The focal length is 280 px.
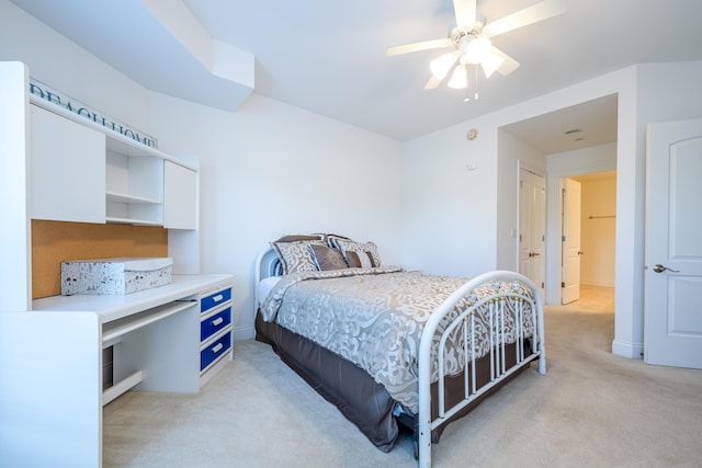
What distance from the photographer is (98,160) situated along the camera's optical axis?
4.89 feet

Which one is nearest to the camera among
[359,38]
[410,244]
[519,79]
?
[359,38]

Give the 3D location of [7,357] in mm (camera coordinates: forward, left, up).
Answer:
(1099, 1326, -478)

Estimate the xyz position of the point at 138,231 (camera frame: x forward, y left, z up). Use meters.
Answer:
(2.16, 1.61, 0.02)

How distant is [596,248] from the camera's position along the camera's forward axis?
6.30 metres

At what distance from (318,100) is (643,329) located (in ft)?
12.2

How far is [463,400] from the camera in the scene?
1457 millimetres

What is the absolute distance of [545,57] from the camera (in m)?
2.35

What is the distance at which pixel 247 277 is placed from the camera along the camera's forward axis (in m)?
2.91

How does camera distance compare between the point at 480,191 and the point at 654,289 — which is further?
the point at 480,191

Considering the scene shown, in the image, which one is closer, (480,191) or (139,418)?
(139,418)

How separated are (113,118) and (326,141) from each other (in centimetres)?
210

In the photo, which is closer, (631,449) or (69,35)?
(631,449)

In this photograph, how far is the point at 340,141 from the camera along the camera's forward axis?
3715 millimetres

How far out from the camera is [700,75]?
2.33 m

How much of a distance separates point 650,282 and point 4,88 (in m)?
4.10

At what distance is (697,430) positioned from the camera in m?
1.50

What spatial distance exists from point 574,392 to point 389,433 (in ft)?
4.50

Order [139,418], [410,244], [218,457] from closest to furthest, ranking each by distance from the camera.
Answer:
[218,457] → [139,418] → [410,244]

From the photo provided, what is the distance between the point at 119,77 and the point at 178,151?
637 millimetres

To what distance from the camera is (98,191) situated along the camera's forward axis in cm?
150

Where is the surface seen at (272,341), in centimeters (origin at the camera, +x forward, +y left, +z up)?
(256, 70, -96)

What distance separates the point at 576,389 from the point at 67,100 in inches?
146
